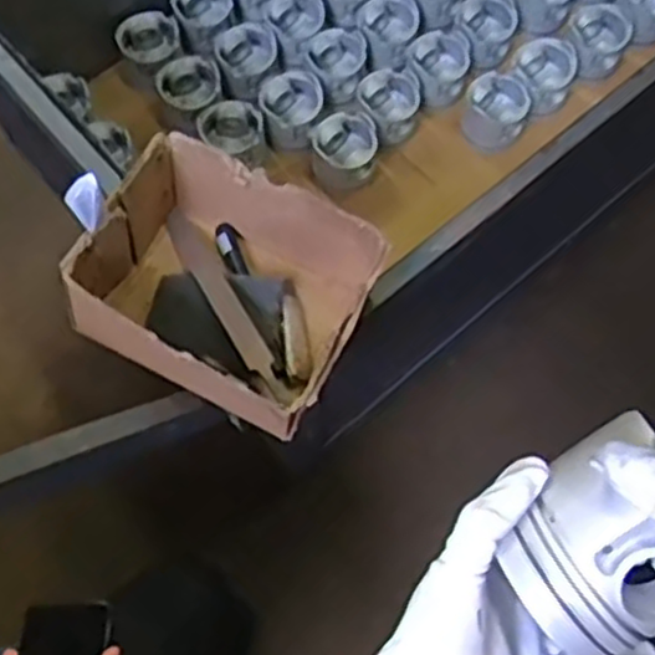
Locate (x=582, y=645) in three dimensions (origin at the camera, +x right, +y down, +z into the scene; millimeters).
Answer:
(115, 143, 397)

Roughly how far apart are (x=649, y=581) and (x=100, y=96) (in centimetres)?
112.5

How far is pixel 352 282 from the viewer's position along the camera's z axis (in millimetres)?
712

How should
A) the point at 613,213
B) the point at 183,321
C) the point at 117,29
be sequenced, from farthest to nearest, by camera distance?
the point at 613,213 > the point at 117,29 > the point at 183,321

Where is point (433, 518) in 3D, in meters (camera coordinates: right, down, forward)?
(0.160, 0.289, 1.330)

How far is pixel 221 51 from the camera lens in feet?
4.275

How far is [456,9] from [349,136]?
0.896 feet

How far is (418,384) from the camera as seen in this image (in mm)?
1316

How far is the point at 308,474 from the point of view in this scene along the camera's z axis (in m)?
1.260

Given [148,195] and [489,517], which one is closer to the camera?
[489,517]

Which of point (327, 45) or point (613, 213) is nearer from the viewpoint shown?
point (327, 45)

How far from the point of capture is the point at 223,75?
4.148 ft

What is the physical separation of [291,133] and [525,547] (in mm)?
922

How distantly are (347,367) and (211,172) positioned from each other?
0.532 meters

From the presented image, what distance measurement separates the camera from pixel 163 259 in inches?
28.25

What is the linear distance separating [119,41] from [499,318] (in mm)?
714

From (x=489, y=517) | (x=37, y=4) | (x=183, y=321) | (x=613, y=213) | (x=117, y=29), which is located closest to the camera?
(x=489, y=517)

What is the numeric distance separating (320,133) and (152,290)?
2.003 feet

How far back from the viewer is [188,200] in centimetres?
73.0

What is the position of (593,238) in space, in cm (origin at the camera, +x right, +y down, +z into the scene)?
(51.5, -17.3, 170.1)

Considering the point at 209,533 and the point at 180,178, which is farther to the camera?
the point at 209,533

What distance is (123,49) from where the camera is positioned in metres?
1.279

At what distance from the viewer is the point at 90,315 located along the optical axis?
62.4cm
